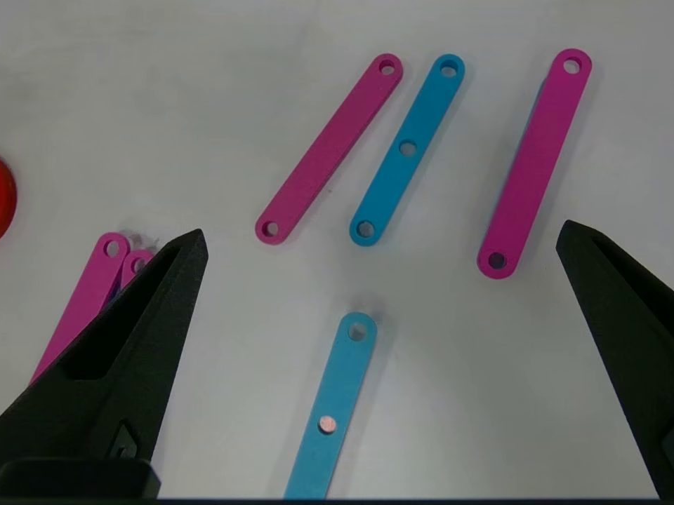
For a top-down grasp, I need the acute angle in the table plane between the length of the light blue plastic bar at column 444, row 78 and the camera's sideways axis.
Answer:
62 deg.
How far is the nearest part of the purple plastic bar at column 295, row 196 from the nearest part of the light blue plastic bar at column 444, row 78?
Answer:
0.013m.
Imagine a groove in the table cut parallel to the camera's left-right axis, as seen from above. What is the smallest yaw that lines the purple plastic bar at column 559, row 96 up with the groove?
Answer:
67 deg.
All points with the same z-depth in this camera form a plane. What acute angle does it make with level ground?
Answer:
10 deg.
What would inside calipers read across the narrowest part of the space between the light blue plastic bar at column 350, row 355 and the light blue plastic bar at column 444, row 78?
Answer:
0.037m.
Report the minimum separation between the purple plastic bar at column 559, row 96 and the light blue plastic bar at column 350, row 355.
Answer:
0.060m.
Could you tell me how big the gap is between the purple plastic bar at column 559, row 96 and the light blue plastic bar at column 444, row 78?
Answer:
0.041m.
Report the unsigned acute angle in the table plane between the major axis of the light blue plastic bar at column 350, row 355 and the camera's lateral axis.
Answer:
71 deg.
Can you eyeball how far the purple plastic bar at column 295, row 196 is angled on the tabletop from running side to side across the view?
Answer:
55 deg.
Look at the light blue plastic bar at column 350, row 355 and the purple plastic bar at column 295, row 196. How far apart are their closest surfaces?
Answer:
0.054m.
